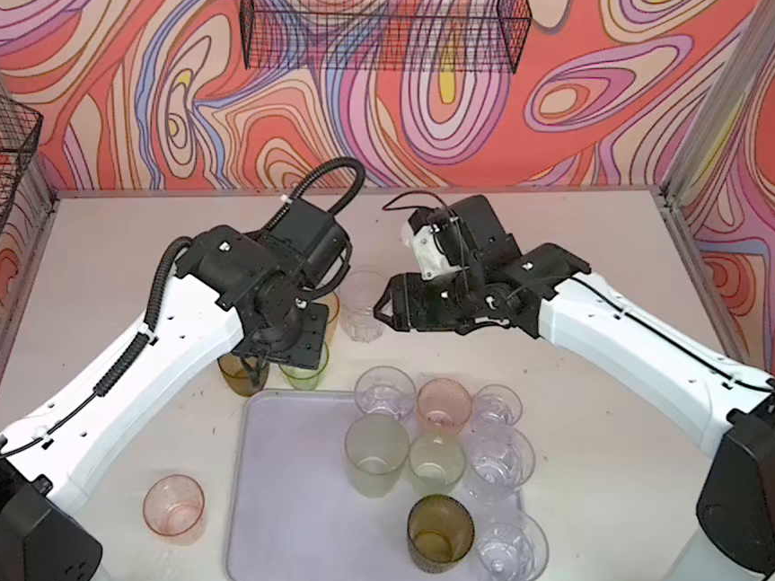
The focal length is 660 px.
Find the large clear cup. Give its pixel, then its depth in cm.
(513, 546), 82.0 cm
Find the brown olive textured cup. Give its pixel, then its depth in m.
(440, 531), 0.833 m
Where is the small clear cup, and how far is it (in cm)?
(495, 405), 89.8 cm
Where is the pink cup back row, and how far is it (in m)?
(444, 404), 0.923 m
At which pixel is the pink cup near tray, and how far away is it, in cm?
(173, 506), 86.2 cm
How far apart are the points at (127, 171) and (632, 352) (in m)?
0.975
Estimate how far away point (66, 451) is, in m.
0.433
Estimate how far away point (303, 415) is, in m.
0.942
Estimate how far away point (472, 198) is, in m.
0.669
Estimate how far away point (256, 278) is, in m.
0.505
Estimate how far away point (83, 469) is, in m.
0.437
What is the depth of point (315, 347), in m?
0.679
